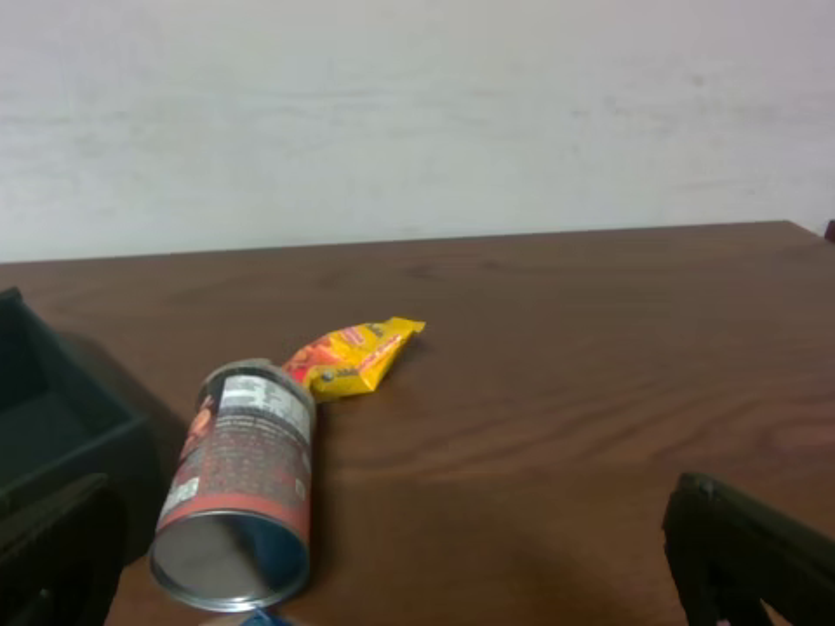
the small yellow packet left/right of gripper - left
the small yellow packet approach depth from the jaw tips - 25.5 cm
measured fingertip distance to the chip can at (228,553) - 16.6 cm
